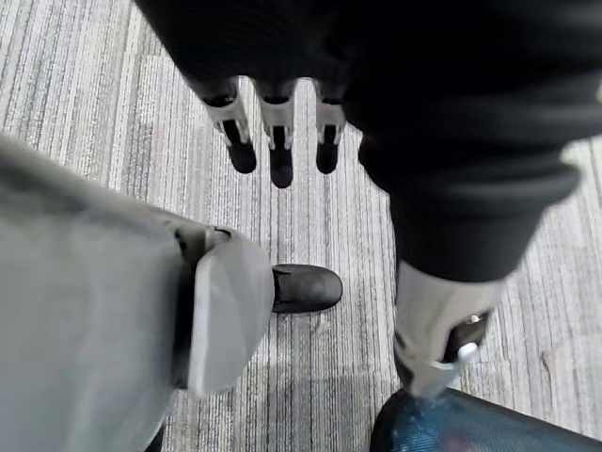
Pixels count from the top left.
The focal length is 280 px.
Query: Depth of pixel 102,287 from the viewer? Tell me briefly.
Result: Maybe 7.2 cm.
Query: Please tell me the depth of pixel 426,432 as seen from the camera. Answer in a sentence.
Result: That's 35.6 cm.
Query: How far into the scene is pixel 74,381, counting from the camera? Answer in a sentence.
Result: I'd say 6.5 cm.
